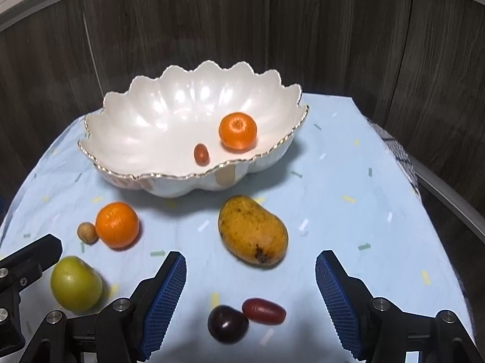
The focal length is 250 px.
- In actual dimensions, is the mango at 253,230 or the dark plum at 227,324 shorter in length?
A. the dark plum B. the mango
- A
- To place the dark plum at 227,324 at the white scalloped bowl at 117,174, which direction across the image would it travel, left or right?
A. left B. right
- A
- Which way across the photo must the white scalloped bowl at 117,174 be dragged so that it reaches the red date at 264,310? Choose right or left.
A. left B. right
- B
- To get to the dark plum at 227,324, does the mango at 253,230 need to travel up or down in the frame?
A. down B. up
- A
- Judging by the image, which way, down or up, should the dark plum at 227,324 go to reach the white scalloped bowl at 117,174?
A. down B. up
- B
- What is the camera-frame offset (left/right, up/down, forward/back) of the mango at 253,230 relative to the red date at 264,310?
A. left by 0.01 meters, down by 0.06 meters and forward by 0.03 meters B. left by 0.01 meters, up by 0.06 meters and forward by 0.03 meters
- B
